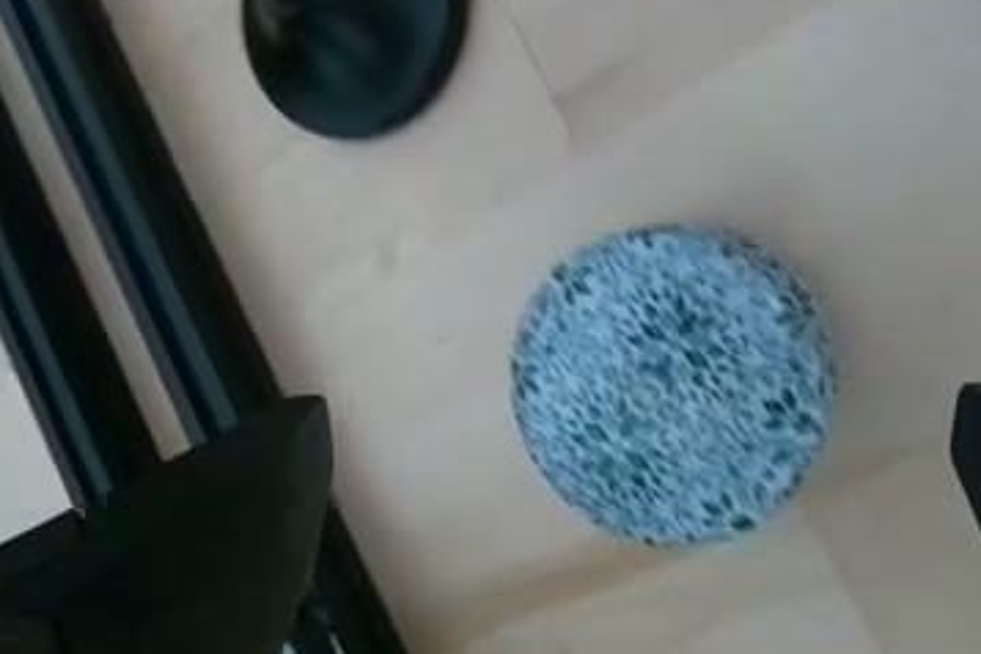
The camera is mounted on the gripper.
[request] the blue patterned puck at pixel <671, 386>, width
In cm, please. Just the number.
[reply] 6.7
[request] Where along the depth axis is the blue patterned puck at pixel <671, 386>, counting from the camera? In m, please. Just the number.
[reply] 0.181
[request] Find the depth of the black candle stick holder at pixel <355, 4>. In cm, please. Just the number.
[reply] 23.7
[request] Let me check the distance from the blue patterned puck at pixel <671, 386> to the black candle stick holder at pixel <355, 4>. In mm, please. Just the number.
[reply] 134
